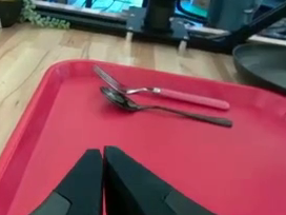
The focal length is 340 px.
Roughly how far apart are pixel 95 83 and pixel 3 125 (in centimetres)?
16.1

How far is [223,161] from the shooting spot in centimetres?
38.6

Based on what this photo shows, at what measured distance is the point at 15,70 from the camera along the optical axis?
46.9 cm

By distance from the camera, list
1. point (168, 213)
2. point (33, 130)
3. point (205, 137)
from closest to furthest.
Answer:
point (168, 213) → point (33, 130) → point (205, 137)

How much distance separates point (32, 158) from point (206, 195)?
0.544ft

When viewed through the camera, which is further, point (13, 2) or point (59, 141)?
point (13, 2)

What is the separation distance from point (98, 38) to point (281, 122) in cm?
34.9

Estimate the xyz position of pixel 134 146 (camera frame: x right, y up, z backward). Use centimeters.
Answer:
(-1.1, -4.2, -37.1)

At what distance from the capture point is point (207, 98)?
1.602ft

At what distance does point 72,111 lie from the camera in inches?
15.89

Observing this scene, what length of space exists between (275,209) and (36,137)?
23.4cm

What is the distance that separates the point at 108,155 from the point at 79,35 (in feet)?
1.942

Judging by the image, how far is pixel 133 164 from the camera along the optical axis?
0.093m

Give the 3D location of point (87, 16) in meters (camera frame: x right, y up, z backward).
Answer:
(-0.120, 0.196, -0.724)

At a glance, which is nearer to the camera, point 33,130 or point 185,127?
point 33,130

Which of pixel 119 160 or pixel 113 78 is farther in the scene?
pixel 113 78

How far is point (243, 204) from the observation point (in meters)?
0.334

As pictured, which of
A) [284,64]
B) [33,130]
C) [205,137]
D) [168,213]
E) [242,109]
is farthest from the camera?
[284,64]

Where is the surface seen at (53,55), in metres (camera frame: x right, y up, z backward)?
(-0.148, 0.086, -0.544)

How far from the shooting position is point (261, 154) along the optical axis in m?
0.417

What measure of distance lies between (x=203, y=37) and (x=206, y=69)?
11.5cm

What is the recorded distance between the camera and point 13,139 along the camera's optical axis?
0.292 meters

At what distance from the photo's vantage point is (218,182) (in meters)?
0.353
